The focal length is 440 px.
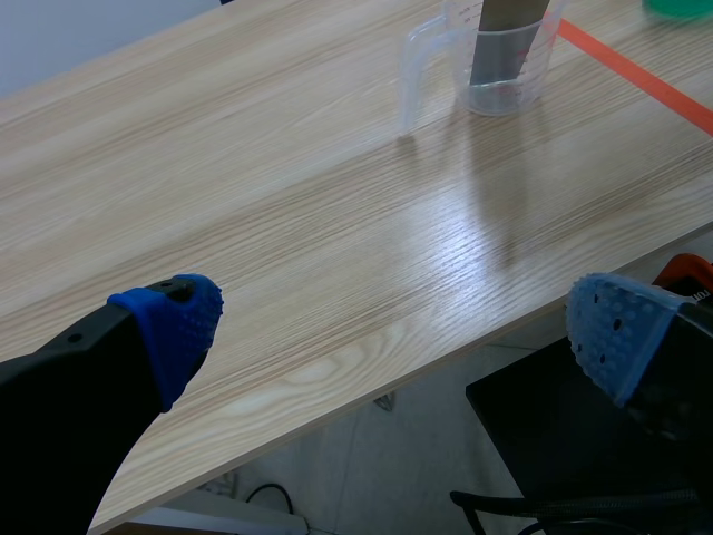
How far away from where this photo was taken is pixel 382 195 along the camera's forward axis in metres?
0.359

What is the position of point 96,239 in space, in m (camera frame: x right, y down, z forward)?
(-0.242, -0.034, 0.398)

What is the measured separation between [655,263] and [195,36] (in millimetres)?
589

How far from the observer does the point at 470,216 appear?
331 mm

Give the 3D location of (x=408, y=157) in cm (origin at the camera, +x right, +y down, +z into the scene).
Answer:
(4.2, -10.2, 37.7)

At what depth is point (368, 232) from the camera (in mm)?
342

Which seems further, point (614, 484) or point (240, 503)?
point (240, 503)

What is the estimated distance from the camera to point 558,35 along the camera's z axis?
42.6cm

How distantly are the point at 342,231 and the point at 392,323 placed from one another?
0.303ft

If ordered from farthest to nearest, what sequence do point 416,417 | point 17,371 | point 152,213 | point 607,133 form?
point 416,417, point 152,213, point 607,133, point 17,371

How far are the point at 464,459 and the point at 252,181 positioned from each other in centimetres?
77.0

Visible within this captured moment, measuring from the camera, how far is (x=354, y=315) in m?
0.305

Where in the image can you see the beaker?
(490,67)

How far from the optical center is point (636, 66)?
38.2 cm

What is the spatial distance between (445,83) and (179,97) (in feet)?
0.985

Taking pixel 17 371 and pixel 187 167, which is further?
pixel 187 167

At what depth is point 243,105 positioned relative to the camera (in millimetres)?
468

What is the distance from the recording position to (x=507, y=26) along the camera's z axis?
303mm
